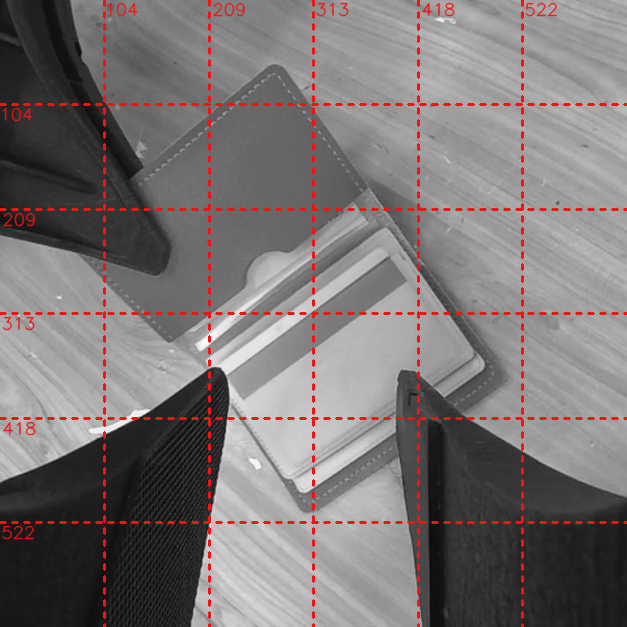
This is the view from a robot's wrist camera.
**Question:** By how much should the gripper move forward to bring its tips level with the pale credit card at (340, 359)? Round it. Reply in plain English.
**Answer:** Something like 5 cm.

